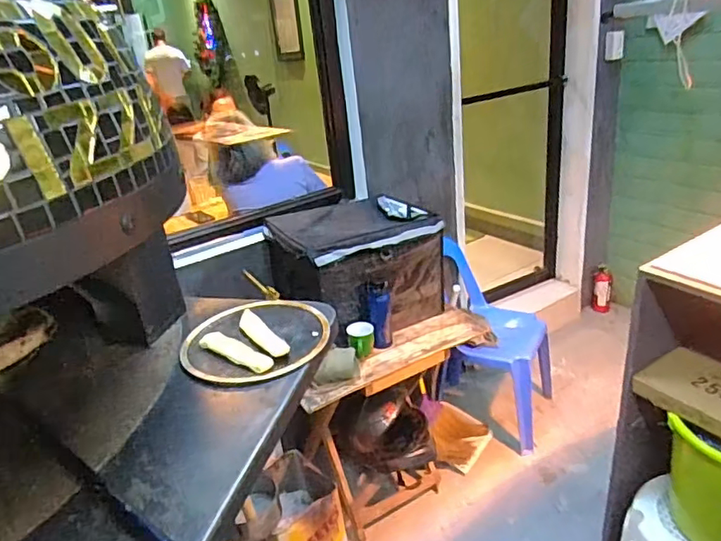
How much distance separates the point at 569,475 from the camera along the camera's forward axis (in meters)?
2.002

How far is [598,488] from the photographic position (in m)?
1.907

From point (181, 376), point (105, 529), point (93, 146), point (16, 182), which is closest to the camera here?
point (16, 182)

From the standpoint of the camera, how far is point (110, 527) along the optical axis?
0.608 m

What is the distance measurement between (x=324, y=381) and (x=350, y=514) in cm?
62.8

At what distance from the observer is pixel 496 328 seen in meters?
2.273

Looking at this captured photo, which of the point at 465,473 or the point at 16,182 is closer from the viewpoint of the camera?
the point at 16,182

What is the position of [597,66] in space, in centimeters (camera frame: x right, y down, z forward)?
(109.2, -94.0, 253.8)

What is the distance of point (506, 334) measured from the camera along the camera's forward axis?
2230mm

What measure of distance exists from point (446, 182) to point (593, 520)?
1310 millimetres

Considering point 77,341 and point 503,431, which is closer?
point 77,341

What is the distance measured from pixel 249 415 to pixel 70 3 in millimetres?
538

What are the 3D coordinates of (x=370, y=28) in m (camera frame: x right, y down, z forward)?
(0.032, -0.825, 1.878)

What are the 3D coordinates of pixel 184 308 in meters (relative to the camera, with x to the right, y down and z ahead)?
(-0.335, 0.072, 1.048)

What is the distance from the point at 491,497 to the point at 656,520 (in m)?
0.706

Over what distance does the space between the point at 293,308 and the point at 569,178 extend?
214.4cm

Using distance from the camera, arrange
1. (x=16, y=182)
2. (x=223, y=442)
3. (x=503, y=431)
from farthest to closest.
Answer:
(x=503, y=431) > (x=223, y=442) > (x=16, y=182)

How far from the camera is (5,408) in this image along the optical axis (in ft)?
2.630

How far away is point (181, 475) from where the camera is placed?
0.677 metres

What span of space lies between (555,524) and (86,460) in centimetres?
165.6

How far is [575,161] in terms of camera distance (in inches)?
107.65

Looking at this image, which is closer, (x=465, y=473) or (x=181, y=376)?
(x=181, y=376)

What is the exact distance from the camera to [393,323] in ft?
5.833
